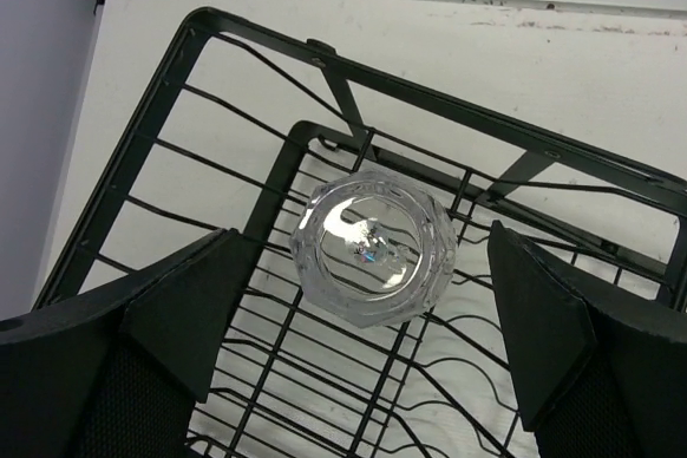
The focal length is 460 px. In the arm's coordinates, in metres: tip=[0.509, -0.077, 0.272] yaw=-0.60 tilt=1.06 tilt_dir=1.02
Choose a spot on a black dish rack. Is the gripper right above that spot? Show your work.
Black dish rack: at (311, 387)
Where the gripper would land: (359, 260)
Gap right in the image: about -0.069 m
Gap up in the image: about -0.089 m
Image right, in the arm's axes = (cos(yaw), sin(yaw)) = (cos(-0.60), sin(-0.60)) = (0.825, -0.565)
Image up, in the arm's axes = (-sin(yaw), cos(yaw)) = (0.565, 0.825)
Move = gap right * image right + gap up * image up = -0.069 * (0.825, -0.565) + (-0.089) * (0.565, 0.825) = (-0.107, -0.034) m
New position = tip + move = (0.509, -0.077) + (-0.107, -0.034) = (0.402, -0.111) m
Length of the move = sqrt((-0.107)^2 + (-0.034)^2) = 0.112 m
Lined up (within 0.02 m)? 0.112 >= 0.02, so no
